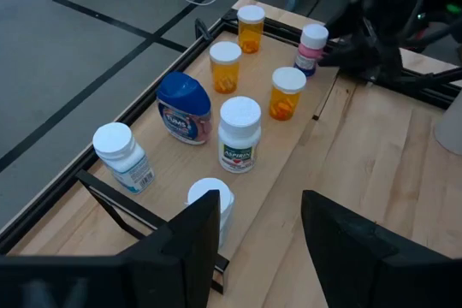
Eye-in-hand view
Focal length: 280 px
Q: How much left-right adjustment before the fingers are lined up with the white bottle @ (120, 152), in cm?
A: Left 13.0 cm.
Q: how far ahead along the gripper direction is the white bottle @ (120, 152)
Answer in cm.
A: 16.6 cm.
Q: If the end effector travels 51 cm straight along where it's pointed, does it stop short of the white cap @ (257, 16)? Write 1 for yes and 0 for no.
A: 0
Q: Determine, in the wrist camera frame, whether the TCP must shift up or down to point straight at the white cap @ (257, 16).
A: Up.
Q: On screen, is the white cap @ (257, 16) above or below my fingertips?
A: Above.
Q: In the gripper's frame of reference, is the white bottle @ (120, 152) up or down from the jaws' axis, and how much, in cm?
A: Down 3.6 cm.
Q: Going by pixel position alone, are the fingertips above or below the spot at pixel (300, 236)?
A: Above.
